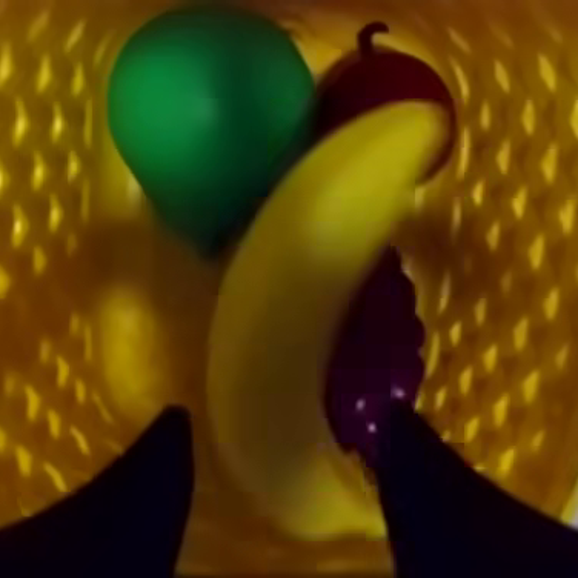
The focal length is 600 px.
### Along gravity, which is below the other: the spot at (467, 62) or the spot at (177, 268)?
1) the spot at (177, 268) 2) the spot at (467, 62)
1

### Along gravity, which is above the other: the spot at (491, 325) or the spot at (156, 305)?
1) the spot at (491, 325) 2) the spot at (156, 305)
1

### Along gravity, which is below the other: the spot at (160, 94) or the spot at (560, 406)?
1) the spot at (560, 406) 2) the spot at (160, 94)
2

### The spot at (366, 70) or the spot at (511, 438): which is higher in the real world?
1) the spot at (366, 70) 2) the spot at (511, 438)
2

